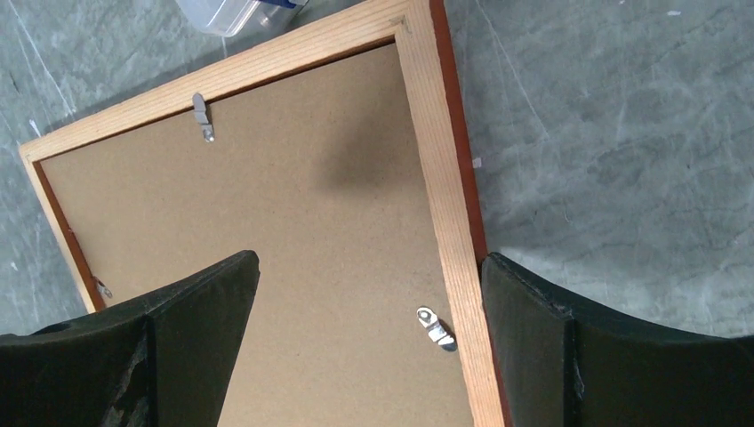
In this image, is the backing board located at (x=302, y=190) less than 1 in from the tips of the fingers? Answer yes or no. No
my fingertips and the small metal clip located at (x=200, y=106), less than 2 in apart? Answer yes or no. No
